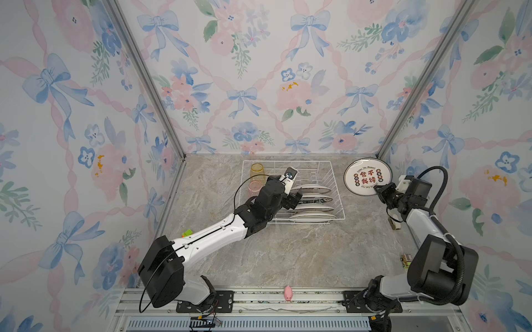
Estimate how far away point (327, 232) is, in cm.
93.1
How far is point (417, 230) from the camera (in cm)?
57.0
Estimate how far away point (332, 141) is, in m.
1.197
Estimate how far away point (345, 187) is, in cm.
94.1
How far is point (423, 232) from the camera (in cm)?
53.7
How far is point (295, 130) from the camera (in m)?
1.139
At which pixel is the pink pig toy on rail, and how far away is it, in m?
(288, 292), 0.767 m
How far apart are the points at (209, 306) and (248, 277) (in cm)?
17.6
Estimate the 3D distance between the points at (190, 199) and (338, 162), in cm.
83.6
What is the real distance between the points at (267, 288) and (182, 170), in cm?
77.7
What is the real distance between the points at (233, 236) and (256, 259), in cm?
37.7
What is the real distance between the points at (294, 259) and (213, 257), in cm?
33.4
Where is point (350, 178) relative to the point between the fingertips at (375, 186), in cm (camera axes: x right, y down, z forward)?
-8.1, -3.8, 7.5
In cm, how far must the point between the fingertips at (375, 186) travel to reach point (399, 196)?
14.8
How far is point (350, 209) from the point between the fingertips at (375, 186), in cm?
17.3
